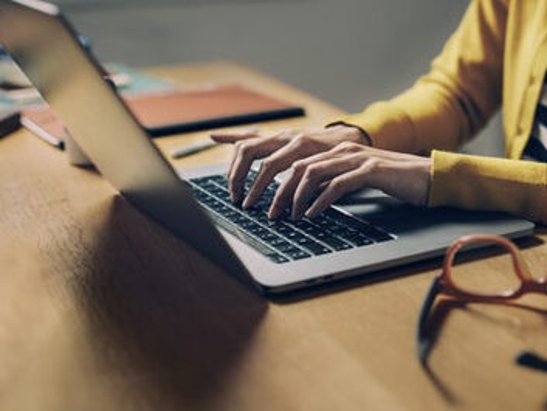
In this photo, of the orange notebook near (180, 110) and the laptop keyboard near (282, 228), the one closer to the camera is the laptop keyboard.
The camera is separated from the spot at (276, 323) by 0.657 m.
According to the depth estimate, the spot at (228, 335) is 0.646 m from the camera.
